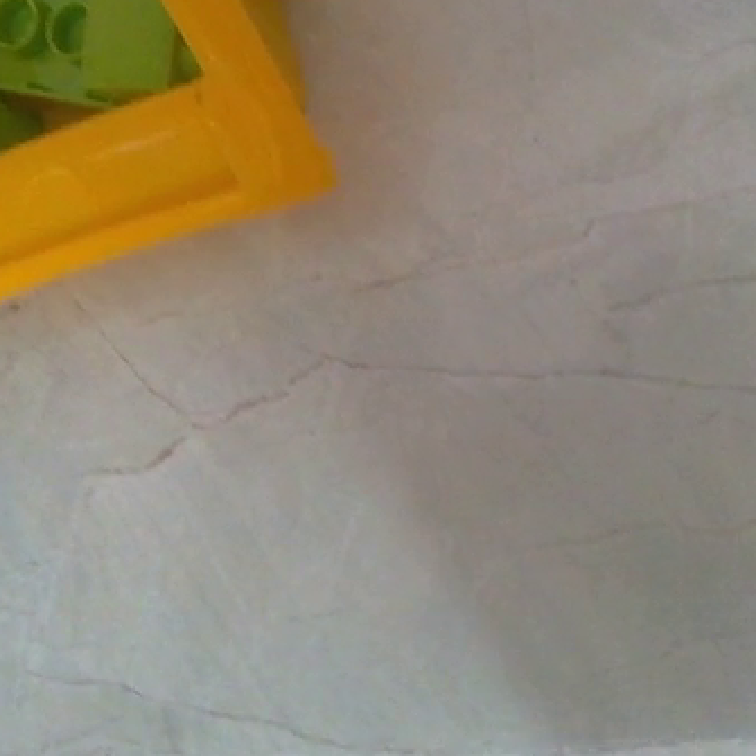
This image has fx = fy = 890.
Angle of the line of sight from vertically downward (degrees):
19
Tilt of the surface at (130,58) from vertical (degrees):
87
